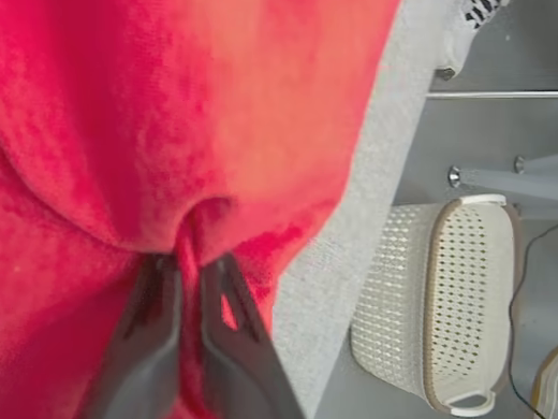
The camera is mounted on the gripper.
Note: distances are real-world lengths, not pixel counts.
**what is distance between the point at (384, 110) and the point at (531, 285)
Reply in plain English.**
Close to 128.2 cm.

**what is distance between the point at (423, 167) and the point at (480, 286)
Reply in plain English.**
Close to 28.6 cm.

**what is distance between the point at (344, 231) and the point at (524, 387)
Reply in plain English.**
Close to 137.4 cm.

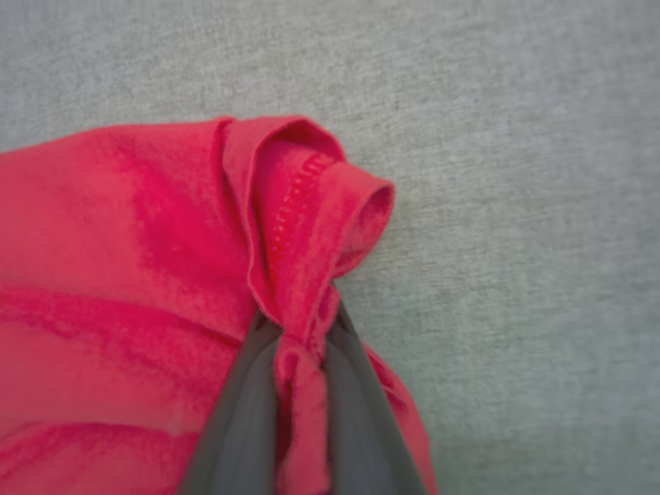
**what is distance between the point at (112, 407) and the point at (530, 418)
Reply in plain English.**
Close to 12.0 cm.

**what is distance between the point at (185, 89) and the point at (428, 240)
Reply in plain English.**
Close to 9.2 cm.

**what is distance between the point at (406, 156) and the point at (491, 69)
Reply in plain English.**
Close to 3.4 cm.

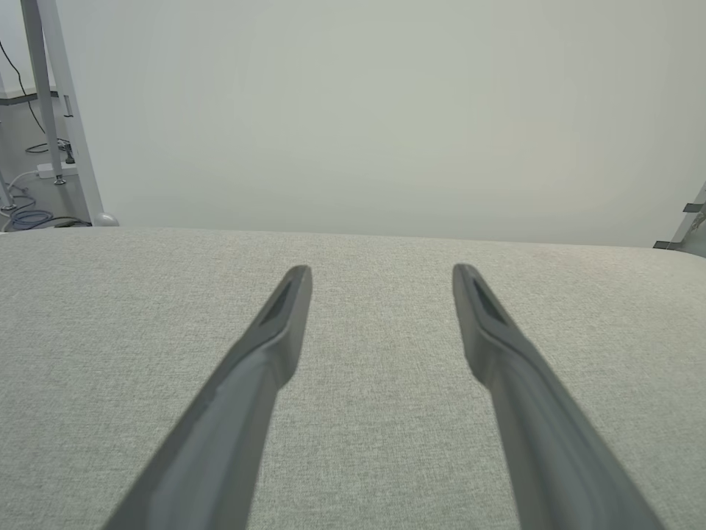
**what is distance between the point at (79, 35) and the point at (98, 464)
Reply in plain English.**
Close to 62.4 cm.

**what is distance between the point at (275, 101) and the point at (334, 188)
Reply in plain English.**
Close to 17.8 cm.

**what is distance between the point at (650, 456) and the point at (43, 274)
Reply in plain English.**
Close to 51.4 cm.

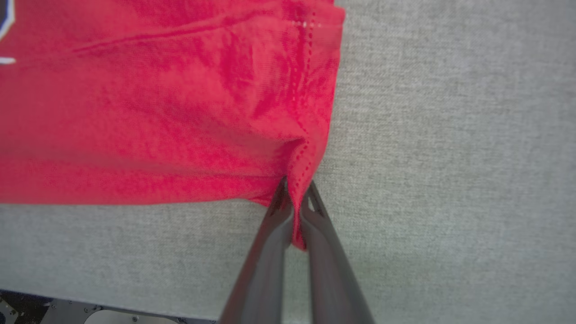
**what is distance between the point at (475, 72) and the point at (466, 134)
Reply in plain English.**
Close to 2.7 cm.

**what is distance between the point at (491, 53) and the point at (518, 284)
Reply in plain English.**
Close to 11.4 cm.

**what is distance between the point at (478, 69) and the point at (405, 238)
Reply in plain English.**
Close to 8.0 cm.

